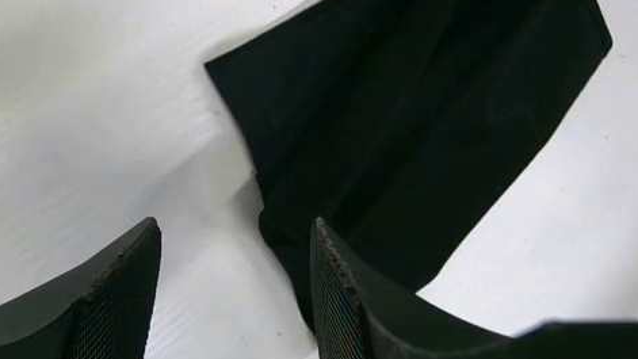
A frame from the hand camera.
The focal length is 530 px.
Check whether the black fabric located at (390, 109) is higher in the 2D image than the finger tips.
Yes.
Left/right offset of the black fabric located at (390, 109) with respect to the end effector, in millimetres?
The left/right gap between the gripper fingers and the black fabric located at (390, 109) measures 83 millimetres to the right.
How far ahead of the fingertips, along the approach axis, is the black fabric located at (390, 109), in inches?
The axial distance from the jaws to the black fabric located at (390, 109) is 5.4 inches.
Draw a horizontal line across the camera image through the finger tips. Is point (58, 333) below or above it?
Point (58, 333) appears below the finger tips in the camera image.
